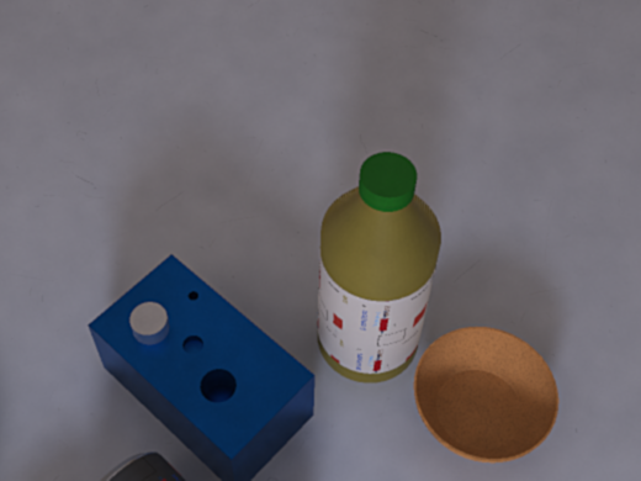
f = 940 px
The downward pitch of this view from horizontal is 57°.
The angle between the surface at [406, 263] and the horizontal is 60°.
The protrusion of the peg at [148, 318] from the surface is 1.3 centimetres.
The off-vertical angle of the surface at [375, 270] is 30°.
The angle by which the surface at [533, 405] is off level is 52°.
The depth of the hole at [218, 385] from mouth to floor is 2.3 centimetres.
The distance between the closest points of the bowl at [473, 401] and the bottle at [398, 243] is 0.8 centimetres.
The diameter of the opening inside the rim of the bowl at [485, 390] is 8.6 centimetres.
